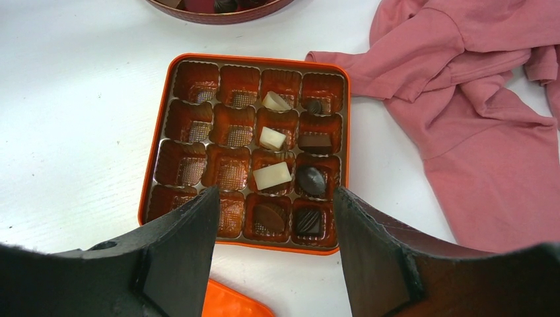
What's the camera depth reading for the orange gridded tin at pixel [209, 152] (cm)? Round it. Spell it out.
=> twenty-nine centimetres
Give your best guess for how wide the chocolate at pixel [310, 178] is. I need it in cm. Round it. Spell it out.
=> three centimetres
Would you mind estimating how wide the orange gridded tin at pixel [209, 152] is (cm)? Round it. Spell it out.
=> eighteen centimetres
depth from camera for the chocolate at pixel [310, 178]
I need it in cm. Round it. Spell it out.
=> twenty-nine centimetres
